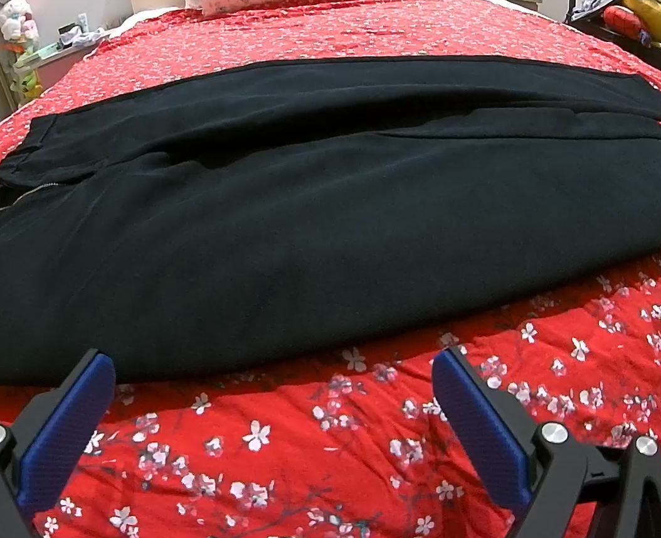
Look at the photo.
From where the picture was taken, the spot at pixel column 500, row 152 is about 25 centimeters away.
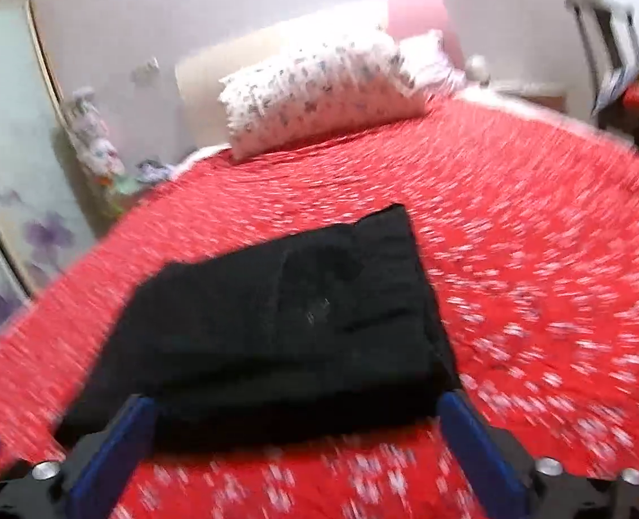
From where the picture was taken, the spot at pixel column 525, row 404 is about 16 centimeters away.
